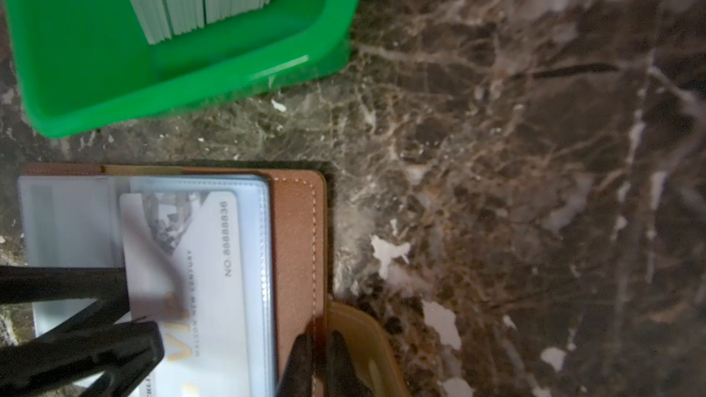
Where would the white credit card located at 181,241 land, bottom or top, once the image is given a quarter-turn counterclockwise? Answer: Bottom.
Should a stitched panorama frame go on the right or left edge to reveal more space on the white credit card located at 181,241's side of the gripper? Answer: Left.
